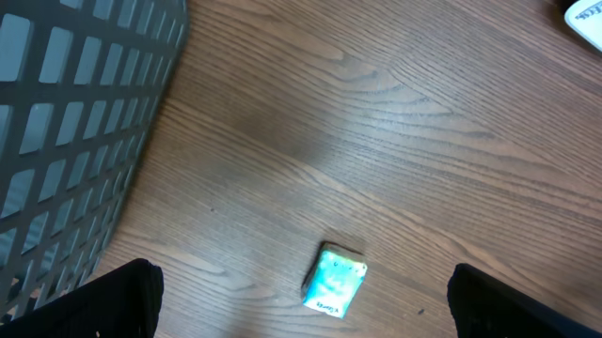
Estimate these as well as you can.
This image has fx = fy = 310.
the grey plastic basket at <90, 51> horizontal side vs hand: left
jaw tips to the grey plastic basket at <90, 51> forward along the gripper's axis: 10 cm
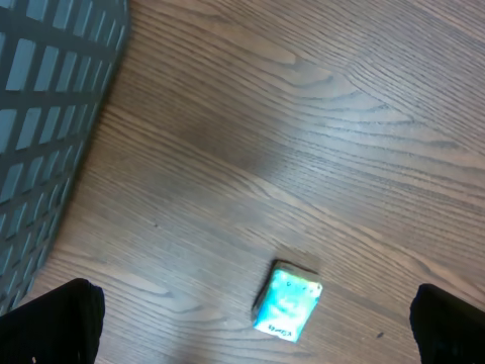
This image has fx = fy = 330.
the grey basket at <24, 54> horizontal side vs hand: left
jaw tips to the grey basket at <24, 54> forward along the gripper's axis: 10 cm
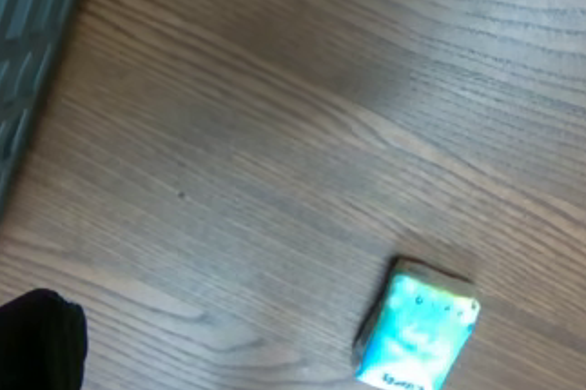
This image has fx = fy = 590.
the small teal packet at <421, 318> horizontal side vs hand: right
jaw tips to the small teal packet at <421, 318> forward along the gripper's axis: 18 cm
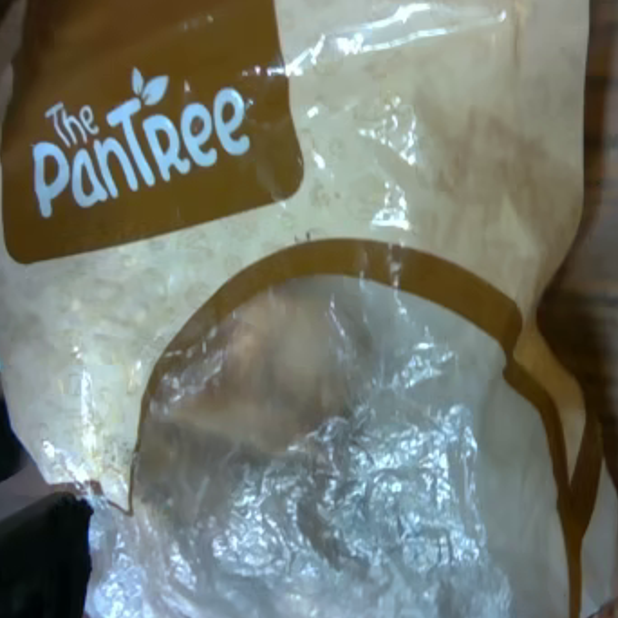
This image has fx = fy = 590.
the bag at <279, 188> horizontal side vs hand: left
